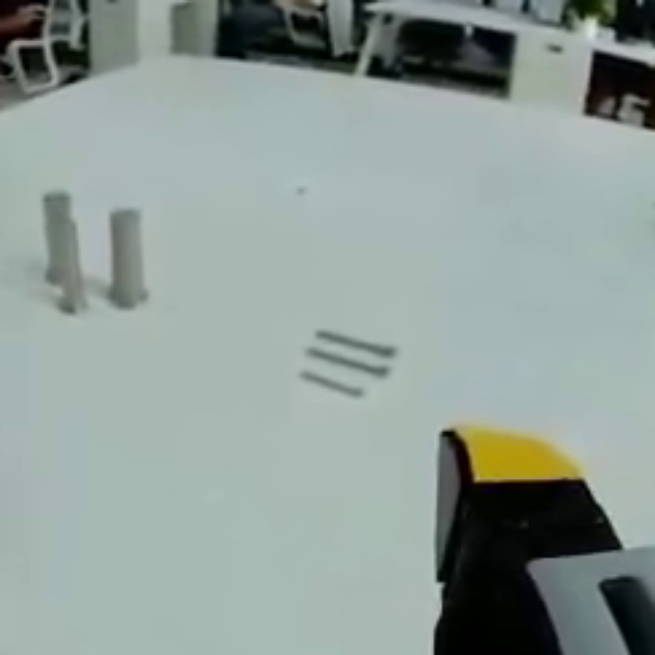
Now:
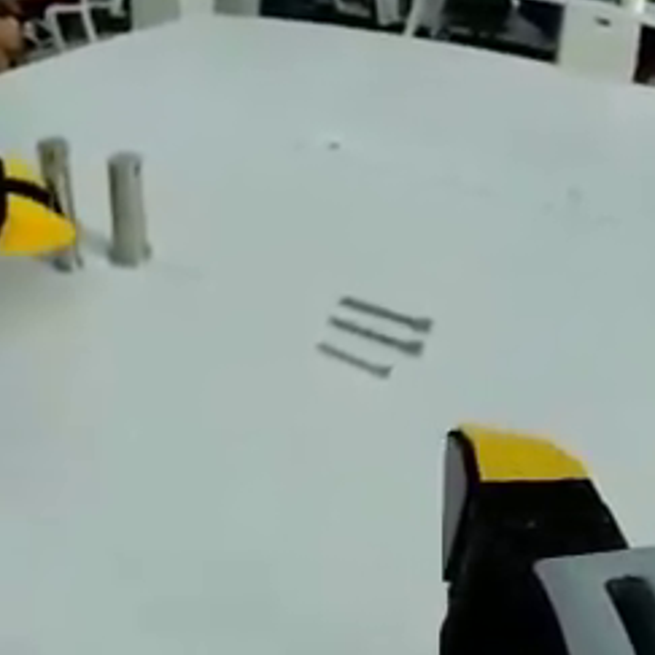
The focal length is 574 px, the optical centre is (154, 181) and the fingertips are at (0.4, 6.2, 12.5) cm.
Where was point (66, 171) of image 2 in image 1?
[70, 223]
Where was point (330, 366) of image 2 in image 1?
[311, 391]
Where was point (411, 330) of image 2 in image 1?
[378, 356]
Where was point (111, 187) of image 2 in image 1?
[113, 238]
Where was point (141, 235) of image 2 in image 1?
[138, 280]
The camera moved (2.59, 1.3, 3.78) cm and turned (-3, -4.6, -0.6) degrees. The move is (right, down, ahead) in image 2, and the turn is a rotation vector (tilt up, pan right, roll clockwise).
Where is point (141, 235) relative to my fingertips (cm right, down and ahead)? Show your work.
In image 1: (138, 280)
Lens distortion: small
With the camera's turn undone = (138, 280) rotated by (3, 4.6, 0.6) degrees = (183, 249)
Disparity in x = 183 - 141 = 42 px
Pixels from centre = 183 - 154 = 29 px
Depth = (focal length * move right - pixels from centre * move ahead) / disparity = (574 * 2.59 - 29 * 3.78) / 42 = (1486.66 - 109.62) / 42 = 1377.04 / 42 = 32.8 cm
Right of the camera = (x - centre x) * depth / focal length = (141 - 154) * 32.8 / 574 = -0.7 cm
Down from the camera = (y - centre y) * depth / focal length = (235 - 181) * 32.8 / 574 = 3.1 cm
Offset = (right, down, depth) - fingertips = (-0.7, 3.1, 32.8) - (0.4, 6.2, 12.5) = (-1.1, -3.1, 20.3) cm
Would the fingertips close on that exact spot? no
